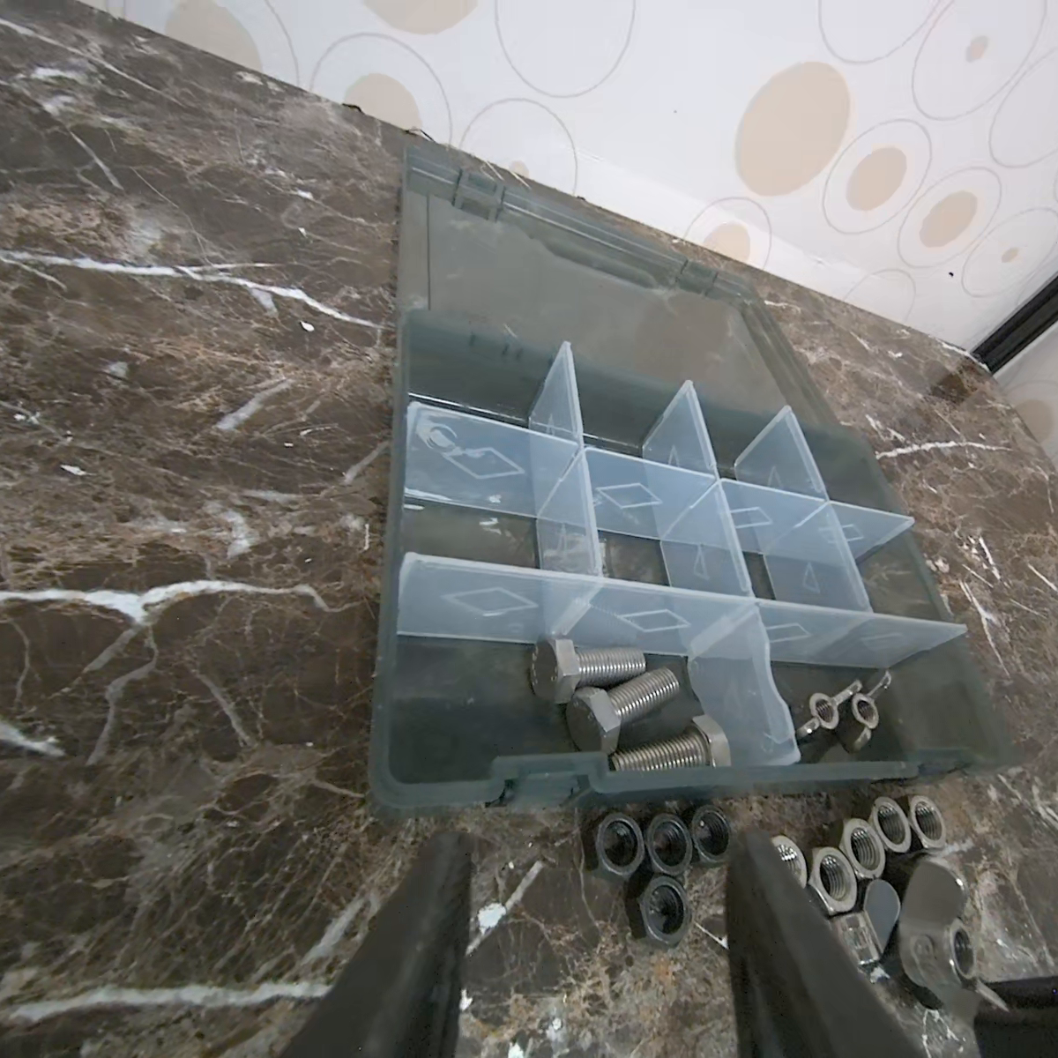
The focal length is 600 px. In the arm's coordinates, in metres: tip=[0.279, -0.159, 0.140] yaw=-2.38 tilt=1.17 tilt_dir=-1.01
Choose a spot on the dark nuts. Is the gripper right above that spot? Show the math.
Dark nuts: pixel (666, 844)
Going straight down, the gripper lands at: (409, 950)
Gap right in the image: about 0.096 m
Gap up in the image: about 0.036 m
Image right, in the arm's axes = (cos(yaw), sin(yaw)) = (cos(-2.38), sin(-2.38)) = (-0.724, -0.690)
Image up, in the arm's axes = (-sin(yaw), cos(yaw)) = (0.690, -0.724)
Move = gap right * image right + gap up * image up = 0.096 * (-0.724, -0.690) + 0.036 * (0.690, -0.724) = (-0.045, -0.092) m
Goal = tip + move = (0.279, -0.159) + (-0.045, -0.092) = (0.234, -0.251) m
Length of the move = sqrt((-0.045)^2 + (-0.092)^2) = 0.102 m
Lined up (within 0.02 m)? 0.102 >= 0.02, so no
